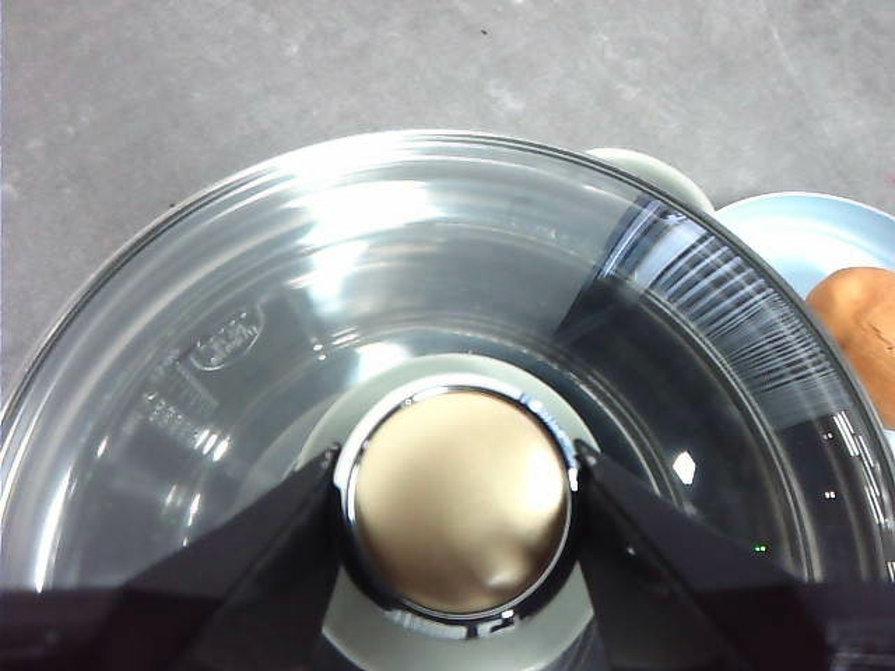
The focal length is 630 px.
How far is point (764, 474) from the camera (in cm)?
19.6
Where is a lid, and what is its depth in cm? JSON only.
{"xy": [361, 266], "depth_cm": 20.3}
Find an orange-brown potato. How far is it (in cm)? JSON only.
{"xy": [853, 301], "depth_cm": 30.6}
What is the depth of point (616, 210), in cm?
20.1
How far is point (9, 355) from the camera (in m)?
0.320
